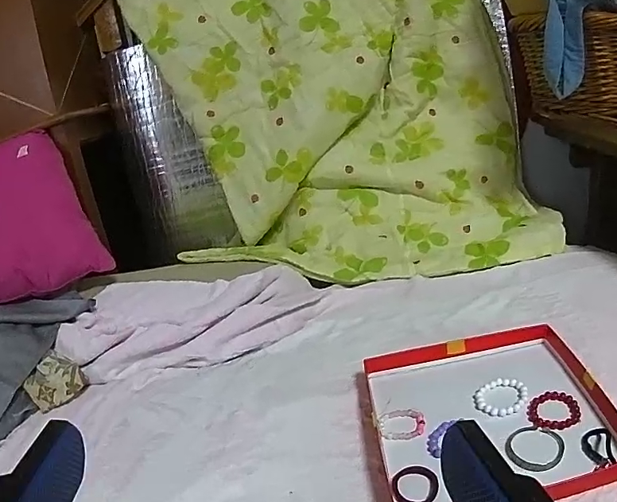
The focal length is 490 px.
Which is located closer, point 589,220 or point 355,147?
point 355,147

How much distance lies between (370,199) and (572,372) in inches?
25.11

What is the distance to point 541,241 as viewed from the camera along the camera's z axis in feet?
2.98

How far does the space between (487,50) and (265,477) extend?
1.05 m

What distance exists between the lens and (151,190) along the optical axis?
4.102 ft

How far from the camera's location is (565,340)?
623 millimetres

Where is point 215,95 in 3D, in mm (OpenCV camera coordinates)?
(-215, -374, 1116)

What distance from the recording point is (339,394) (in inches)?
23.89

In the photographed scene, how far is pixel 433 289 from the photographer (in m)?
0.85

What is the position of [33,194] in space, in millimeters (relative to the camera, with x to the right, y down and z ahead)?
(-555, -126, 880)

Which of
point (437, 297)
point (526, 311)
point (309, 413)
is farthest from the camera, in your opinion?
point (437, 297)

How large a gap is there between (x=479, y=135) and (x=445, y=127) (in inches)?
3.34

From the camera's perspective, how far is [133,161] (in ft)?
4.00

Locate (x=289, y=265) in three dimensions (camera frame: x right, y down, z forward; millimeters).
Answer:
(-37, 28, 960)

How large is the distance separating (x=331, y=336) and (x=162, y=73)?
0.77 m

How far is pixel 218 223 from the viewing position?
1243 millimetres

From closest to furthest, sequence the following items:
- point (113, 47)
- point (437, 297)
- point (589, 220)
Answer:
point (437, 297) → point (113, 47) → point (589, 220)

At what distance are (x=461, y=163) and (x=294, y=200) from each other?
0.40 metres

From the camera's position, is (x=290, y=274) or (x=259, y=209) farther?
(x=259, y=209)

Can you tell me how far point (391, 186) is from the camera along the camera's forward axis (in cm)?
107.4

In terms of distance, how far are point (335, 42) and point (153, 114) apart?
0.49 m

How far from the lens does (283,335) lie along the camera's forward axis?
79.1cm

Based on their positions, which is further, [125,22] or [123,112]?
[123,112]
